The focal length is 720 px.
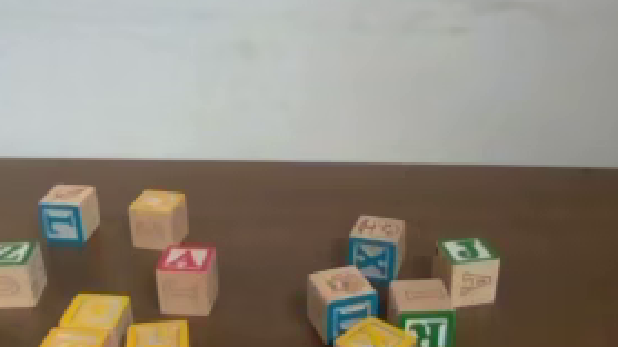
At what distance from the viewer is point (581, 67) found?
0.598 metres

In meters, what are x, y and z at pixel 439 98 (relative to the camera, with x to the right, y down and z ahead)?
(0.108, -0.061, 0.615)

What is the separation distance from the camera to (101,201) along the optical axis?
568 mm

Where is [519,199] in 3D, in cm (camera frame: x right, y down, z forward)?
(16.4, 2.1, 56.9)

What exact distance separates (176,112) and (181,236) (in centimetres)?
15.8

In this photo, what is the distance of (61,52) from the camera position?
613mm

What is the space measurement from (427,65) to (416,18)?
0.039 metres

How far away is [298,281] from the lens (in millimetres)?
458

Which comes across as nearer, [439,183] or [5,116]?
[439,183]

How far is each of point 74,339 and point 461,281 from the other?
0.731ft

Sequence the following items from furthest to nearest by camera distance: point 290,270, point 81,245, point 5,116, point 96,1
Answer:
point 5,116, point 96,1, point 81,245, point 290,270

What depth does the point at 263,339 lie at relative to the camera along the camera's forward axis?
40.3cm

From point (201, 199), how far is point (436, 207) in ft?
0.604

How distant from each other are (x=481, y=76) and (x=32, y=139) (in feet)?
1.294

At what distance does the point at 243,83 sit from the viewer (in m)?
0.617

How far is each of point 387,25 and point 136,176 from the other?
0.242m

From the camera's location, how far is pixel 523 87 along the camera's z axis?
60.8 cm

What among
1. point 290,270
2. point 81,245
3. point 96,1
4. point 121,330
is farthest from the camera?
point 96,1

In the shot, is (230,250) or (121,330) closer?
(121,330)

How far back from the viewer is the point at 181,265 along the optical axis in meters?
0.420

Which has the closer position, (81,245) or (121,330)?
(121,330)

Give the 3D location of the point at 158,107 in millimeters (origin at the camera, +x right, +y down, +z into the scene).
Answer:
(-130, -56, 630)

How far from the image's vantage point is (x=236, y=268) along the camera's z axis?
0.473 metres
